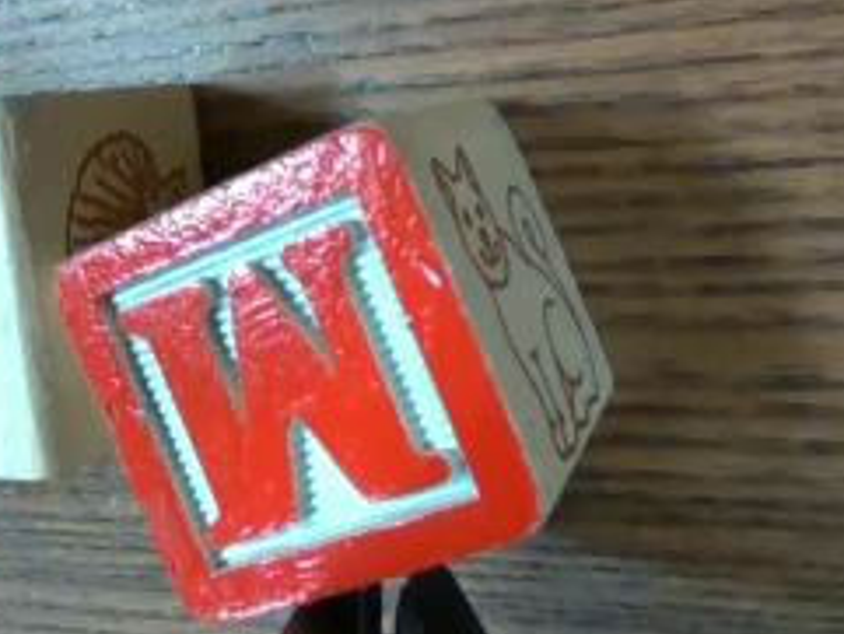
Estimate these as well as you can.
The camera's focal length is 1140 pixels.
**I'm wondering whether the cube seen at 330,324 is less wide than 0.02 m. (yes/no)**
No.

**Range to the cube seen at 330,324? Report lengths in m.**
0.076 m.

